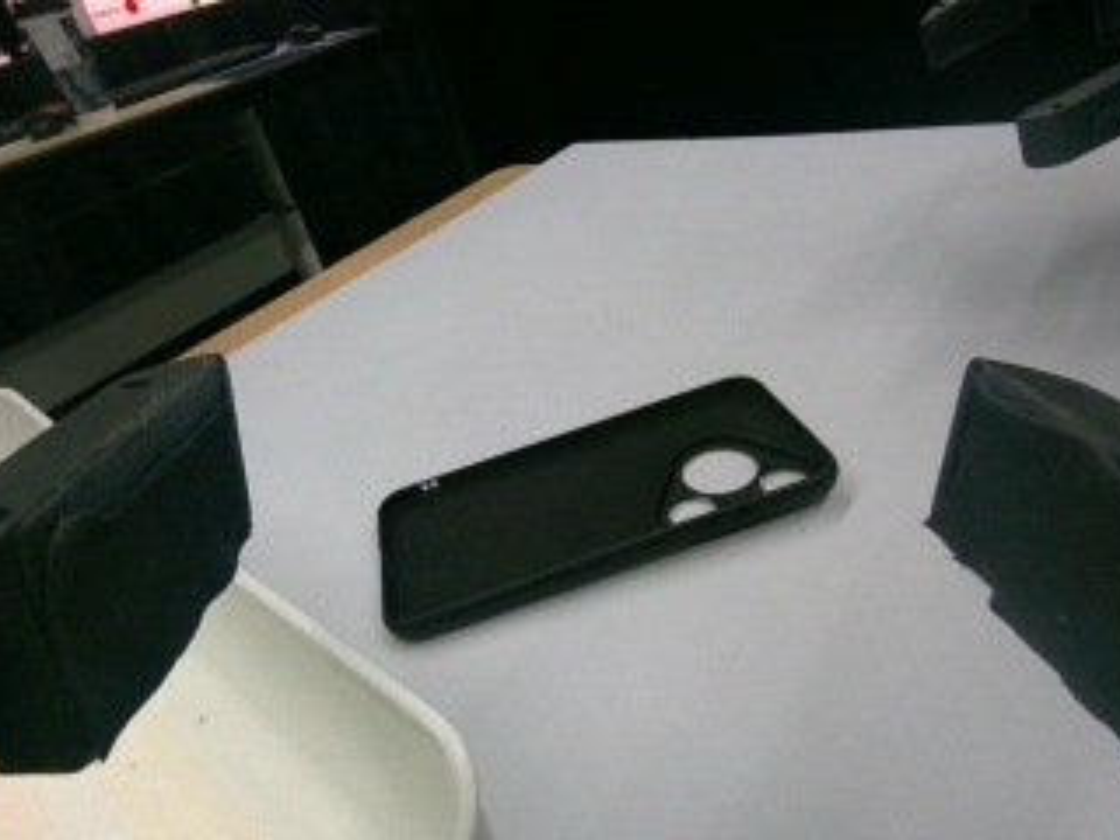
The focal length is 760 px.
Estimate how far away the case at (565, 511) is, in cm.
29.0
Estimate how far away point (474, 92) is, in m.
1.521
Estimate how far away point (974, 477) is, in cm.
8.5
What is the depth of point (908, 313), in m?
0.355
